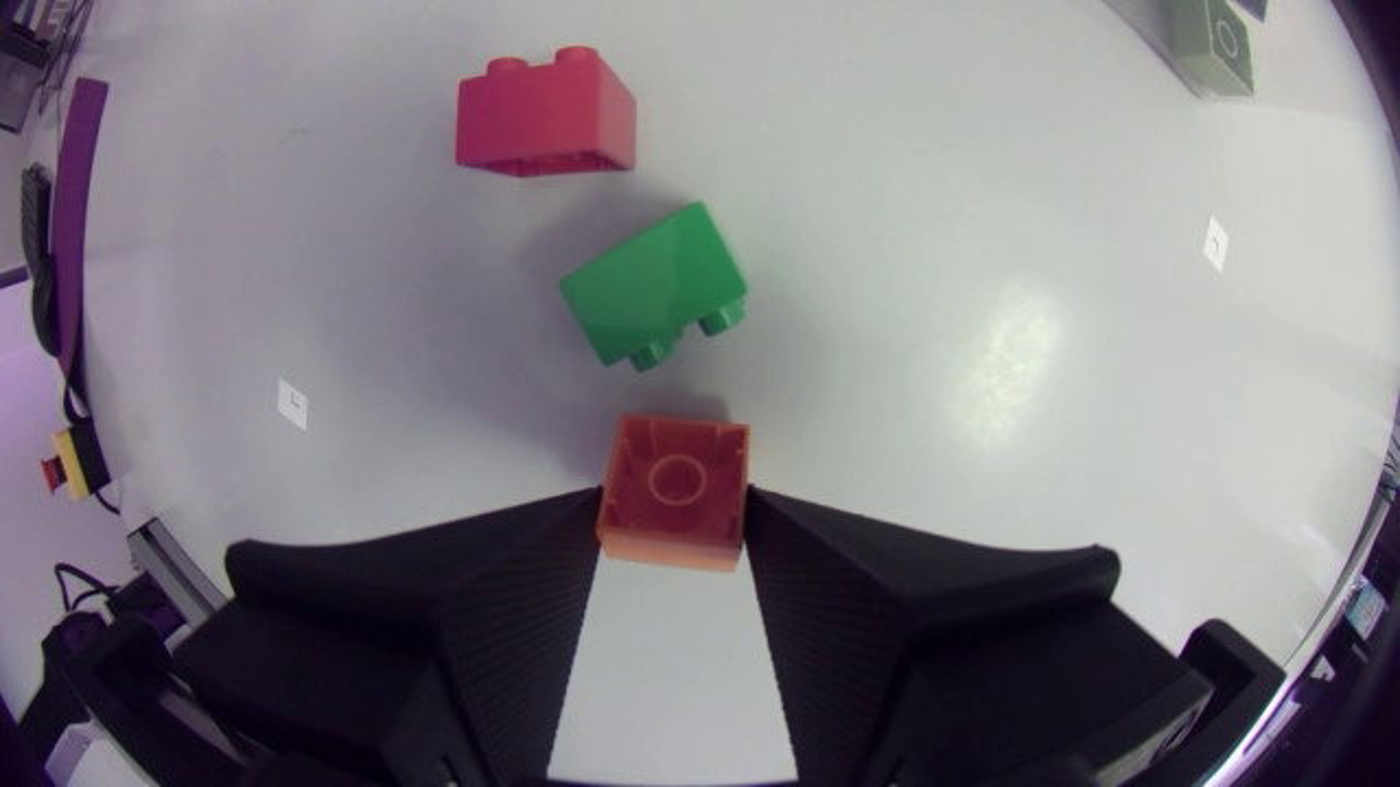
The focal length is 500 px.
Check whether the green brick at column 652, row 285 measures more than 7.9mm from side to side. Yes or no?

Yes

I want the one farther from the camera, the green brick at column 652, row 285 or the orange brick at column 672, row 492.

The orange brick

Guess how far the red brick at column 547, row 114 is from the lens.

83mm

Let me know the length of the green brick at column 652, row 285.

31mm

